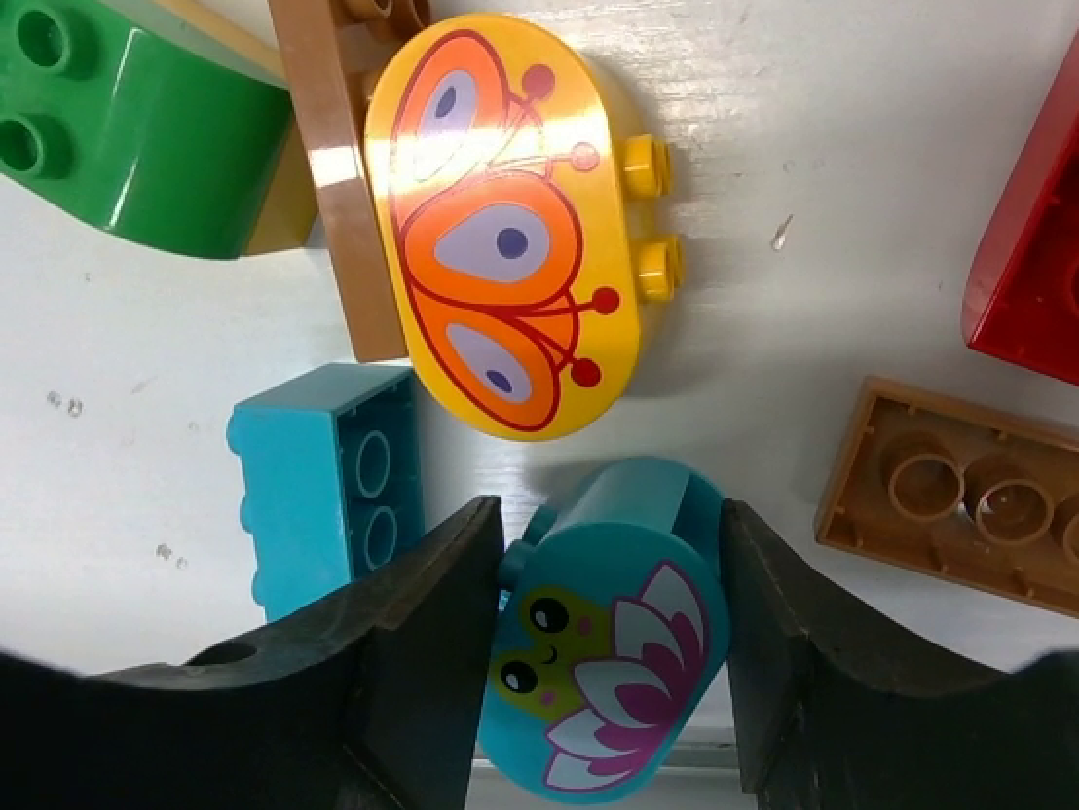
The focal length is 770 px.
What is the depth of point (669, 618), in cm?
12.7
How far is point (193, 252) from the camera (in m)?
0.126
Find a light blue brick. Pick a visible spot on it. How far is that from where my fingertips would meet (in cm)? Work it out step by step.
Where the fingertips would meet: at (610, 521), depth ≈ 14.9 cm
Light blue brick: at (326, 446), depth ≈ 13.2 cm
Ahead = object depth - fingertip depth = 13.2 - 14.9 = -1.7 cm
Right of the fingertips ≈ -4.8 cm
Down from the fingertips ≈ -1.5 cm
Straight-line distance = √(ahead² + right² + down²) = √((-1.7)² + (-4.8)² + (-1.5)²) = 5.3 cm
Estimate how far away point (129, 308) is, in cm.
16.4
